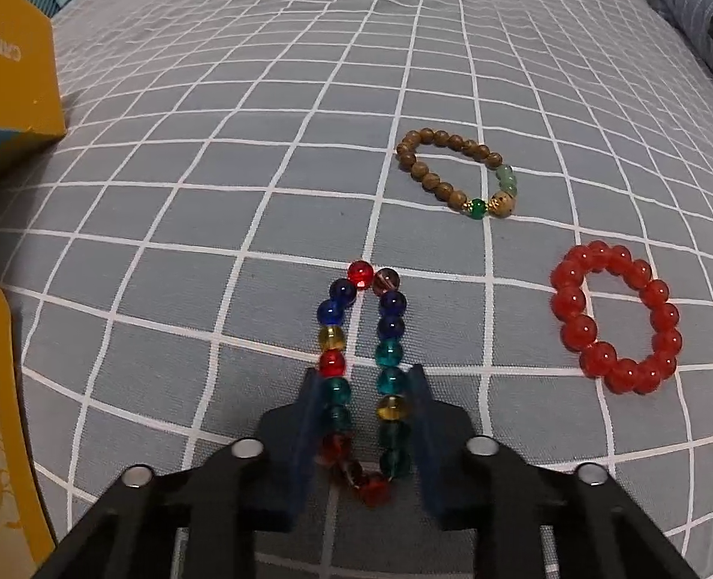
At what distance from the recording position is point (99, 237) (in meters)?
0.148

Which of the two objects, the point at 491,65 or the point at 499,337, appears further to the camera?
the point at 491,65

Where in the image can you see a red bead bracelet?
[615,317]

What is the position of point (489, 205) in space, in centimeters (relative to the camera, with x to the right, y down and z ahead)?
(6.0, -3.8, 15.5)

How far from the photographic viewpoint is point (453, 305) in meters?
0.133

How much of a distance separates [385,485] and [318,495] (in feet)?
0.068

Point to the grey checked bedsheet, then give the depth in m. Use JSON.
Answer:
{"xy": [246, 169], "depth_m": 0.170}

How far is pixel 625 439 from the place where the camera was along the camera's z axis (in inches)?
4.08

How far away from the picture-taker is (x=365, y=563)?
89 mm

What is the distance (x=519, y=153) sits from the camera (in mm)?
184

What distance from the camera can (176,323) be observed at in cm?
12.7

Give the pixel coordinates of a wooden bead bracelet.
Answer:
[456,172]

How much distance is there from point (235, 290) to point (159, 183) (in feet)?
0.279

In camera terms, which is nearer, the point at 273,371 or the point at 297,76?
the point at 273,371

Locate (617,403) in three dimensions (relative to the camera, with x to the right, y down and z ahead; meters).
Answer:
(0.101, 0.044, 0.111)

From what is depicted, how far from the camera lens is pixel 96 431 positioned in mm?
104

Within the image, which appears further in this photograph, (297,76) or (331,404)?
(297,76)

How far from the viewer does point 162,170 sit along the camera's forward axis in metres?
0.172

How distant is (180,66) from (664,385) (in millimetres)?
390
